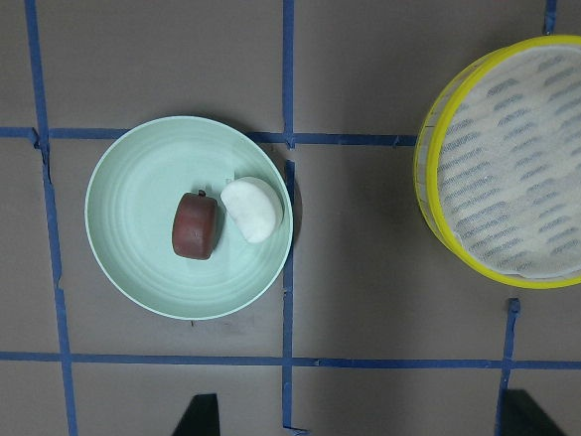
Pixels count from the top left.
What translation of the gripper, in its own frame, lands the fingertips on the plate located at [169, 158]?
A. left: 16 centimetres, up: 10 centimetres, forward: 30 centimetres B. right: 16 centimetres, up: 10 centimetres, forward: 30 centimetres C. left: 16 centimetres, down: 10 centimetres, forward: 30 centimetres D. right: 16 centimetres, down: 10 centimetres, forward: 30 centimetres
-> A
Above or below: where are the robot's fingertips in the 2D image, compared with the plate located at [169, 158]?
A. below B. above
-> A
